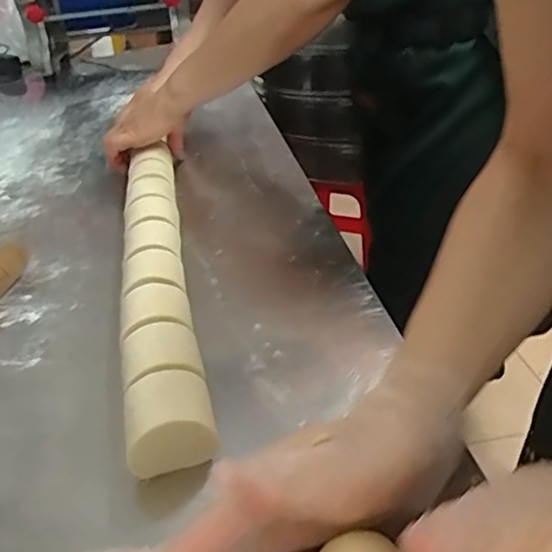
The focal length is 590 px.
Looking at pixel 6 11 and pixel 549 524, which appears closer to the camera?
pixel 549 524

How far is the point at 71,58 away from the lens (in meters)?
1.35

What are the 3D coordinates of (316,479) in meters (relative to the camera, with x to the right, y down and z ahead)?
(0.017, 0.083, 0.250)

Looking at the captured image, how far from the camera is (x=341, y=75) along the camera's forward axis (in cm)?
123.7

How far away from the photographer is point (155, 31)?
136.9 cm

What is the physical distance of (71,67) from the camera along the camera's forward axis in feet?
4.41

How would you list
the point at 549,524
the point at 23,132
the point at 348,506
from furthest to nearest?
the point at 23,132 > the point at 348,506 > the point at 549,524

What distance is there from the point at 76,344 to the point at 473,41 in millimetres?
608

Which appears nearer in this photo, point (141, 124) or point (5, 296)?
point (5, 296)

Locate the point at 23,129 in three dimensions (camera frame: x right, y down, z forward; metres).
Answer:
(-0.413, -0.241, 0.932)

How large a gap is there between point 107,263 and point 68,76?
3.186 ft

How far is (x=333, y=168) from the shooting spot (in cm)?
144.9

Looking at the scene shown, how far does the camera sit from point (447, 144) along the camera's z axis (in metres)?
0.80

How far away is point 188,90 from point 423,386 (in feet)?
1.51

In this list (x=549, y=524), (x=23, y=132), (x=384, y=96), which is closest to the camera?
(x=549, y=524)

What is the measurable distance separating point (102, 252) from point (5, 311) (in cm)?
11.3

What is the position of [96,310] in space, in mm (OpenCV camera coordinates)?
(-155, 30, 504)

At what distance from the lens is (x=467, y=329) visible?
31.5 centimetres

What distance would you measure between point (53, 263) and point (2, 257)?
0.05 metres

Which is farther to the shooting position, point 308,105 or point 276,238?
point 308,105

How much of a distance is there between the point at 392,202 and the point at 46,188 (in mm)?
477

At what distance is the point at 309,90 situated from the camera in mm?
1344

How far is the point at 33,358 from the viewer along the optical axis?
1.481 ft
